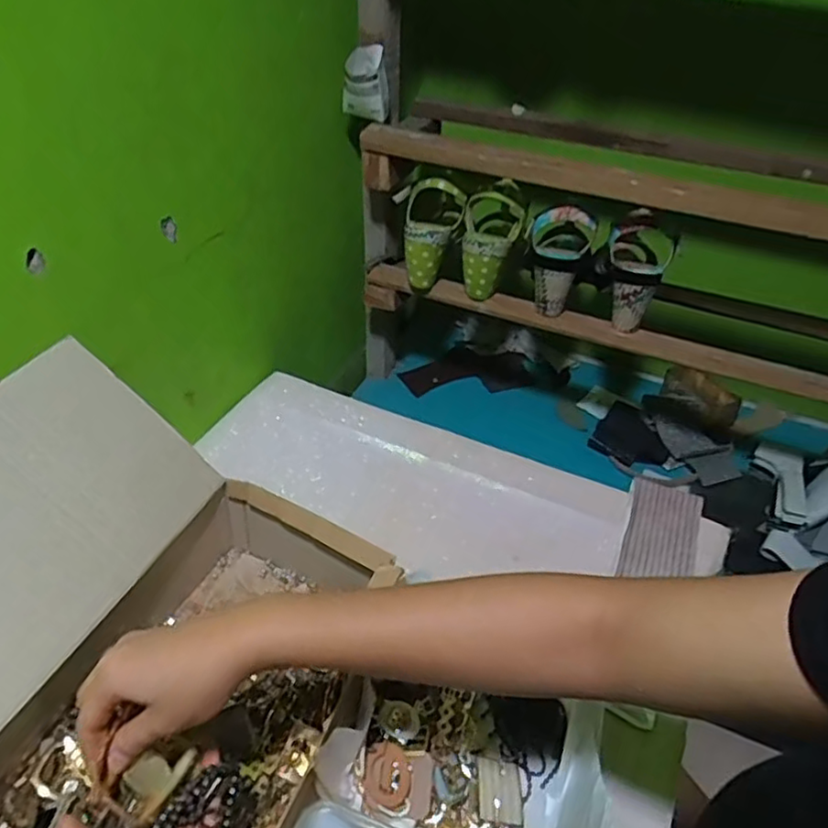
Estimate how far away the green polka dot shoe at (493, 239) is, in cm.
83.6
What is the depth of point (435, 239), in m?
0.812
